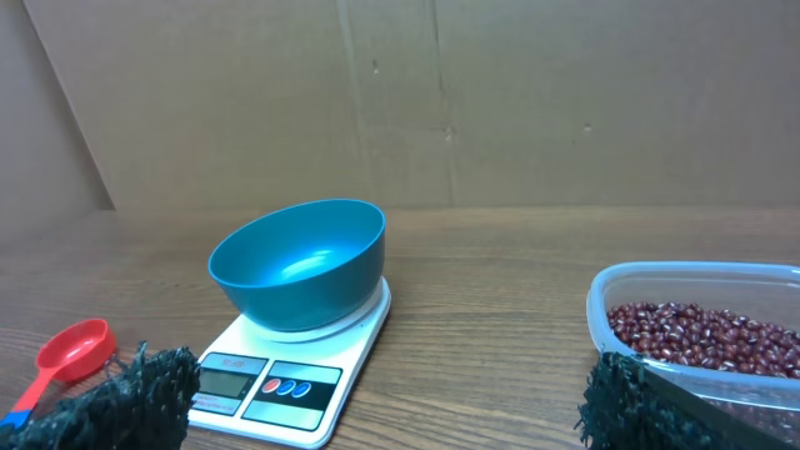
I'm about to grab the blue bowl at column 295, row 268. How wide is it (cm)? Answer in JSON.
Answer:
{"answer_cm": 13.7}
depth check: the white scale at column 279, row 375 vs the red measuring scoop at column 76, row 351, which is farther
Answer in JSON.
Answer:
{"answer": "red measuring scoop"}
Measure how far the white scale at column 279, row 375 and the red measuring scoop at column 76, row 351 are from each other. (Unit: cm) Answer in JSON.
Answer:
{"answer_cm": 25.8}
